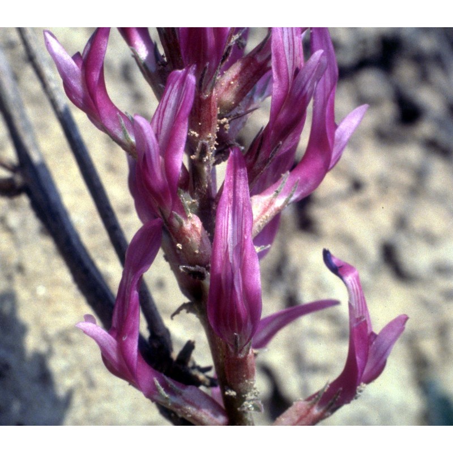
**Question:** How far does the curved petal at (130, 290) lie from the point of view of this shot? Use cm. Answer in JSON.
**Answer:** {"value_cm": 6.8}

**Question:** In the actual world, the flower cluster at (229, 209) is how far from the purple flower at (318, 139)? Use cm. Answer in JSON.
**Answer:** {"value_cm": 1.3}

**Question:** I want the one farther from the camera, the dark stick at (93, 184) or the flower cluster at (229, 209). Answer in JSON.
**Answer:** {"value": "dark stick"}

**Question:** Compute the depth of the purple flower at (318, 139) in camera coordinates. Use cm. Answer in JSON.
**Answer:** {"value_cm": 7.2}

